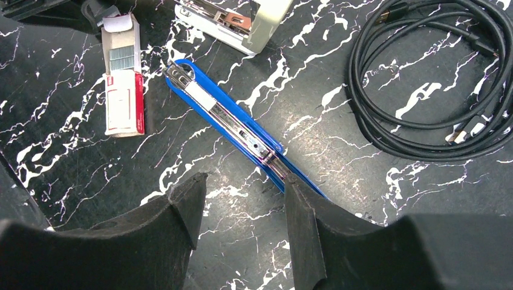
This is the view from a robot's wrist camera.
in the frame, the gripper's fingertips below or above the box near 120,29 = below
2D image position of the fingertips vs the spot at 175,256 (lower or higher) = higher
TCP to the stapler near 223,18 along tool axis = 0.18 m
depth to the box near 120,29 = 0.29 m
